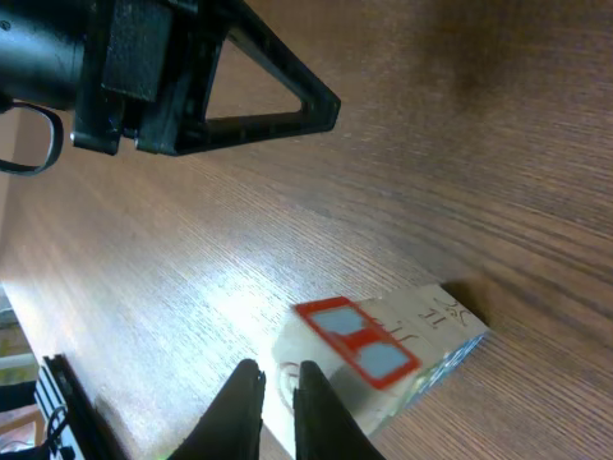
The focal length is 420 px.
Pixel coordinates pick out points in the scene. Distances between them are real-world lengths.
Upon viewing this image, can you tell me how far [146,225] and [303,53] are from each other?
21.5 cm

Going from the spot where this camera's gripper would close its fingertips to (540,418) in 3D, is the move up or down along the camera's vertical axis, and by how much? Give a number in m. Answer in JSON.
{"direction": "down", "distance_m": 0.042}

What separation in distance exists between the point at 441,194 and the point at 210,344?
0.202 metres

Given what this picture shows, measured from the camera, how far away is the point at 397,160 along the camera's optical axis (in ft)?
0.725

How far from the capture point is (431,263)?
20.7cm

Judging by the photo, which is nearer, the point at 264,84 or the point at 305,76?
the point at 305,76

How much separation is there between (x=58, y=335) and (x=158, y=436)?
0.810 ft

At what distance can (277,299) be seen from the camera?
26.9 centimetres

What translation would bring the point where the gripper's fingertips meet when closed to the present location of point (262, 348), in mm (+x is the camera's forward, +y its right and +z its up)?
(181, -22, -44)

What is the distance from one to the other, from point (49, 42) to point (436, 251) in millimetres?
179

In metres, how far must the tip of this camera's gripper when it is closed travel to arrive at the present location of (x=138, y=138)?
0.102

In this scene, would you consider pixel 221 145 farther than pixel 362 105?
No

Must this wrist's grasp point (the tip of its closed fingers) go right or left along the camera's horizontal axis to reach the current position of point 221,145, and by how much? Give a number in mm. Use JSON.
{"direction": "left", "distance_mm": 27}

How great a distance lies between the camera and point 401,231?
218 mm

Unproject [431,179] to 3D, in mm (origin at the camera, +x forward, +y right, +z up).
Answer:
(210, 61, 25)

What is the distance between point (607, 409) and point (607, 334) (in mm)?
28

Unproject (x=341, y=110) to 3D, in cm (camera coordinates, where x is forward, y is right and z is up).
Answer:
(24.5, 2.0, 7.0)

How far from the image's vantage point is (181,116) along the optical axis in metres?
0.149

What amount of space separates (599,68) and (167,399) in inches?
13.99

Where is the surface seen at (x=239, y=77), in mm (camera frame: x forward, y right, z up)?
(305, -50, 114)

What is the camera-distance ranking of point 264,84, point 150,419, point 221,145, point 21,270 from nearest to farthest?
point 221,145 < point 264,84 < point 150,419 < point 21,270

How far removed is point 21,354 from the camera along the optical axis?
1.913m

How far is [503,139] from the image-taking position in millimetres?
190

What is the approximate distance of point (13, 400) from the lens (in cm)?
155.4

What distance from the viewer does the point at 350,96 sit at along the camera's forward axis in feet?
0.794

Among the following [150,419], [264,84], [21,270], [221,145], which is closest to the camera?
[221,145]

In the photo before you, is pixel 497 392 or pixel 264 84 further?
pixel 264 84
